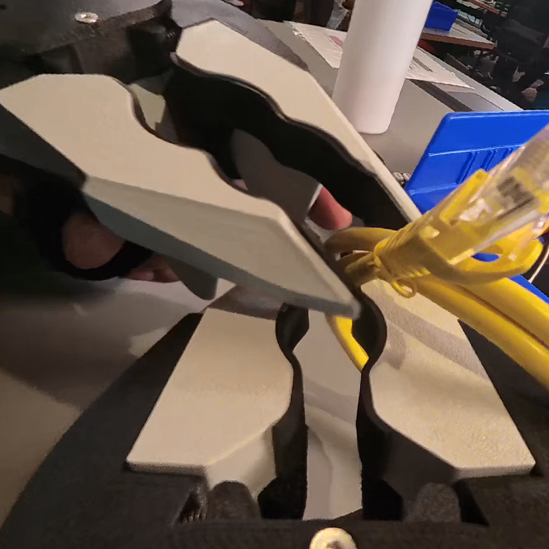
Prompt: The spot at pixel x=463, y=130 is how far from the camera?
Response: About 24.8 centimeters

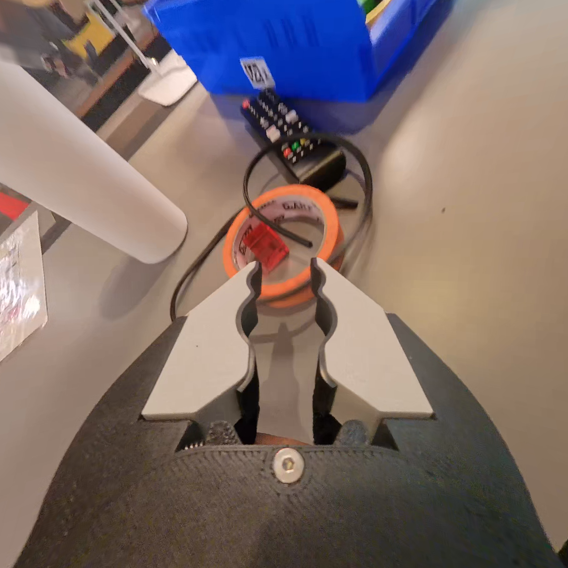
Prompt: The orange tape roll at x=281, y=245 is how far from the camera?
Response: About 21.4 centimeters

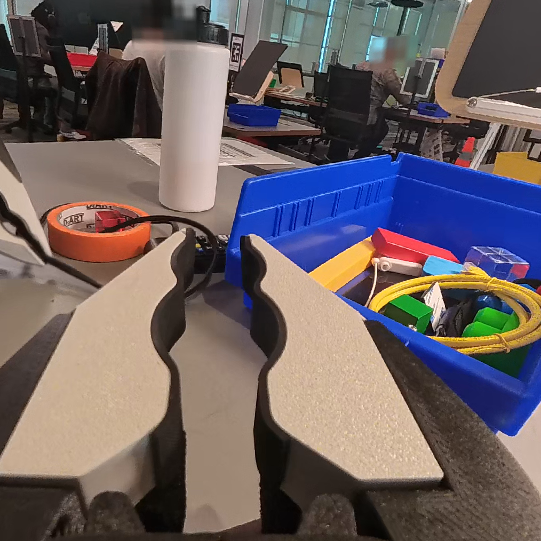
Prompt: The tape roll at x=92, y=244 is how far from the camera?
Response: About 36.3 centimeters

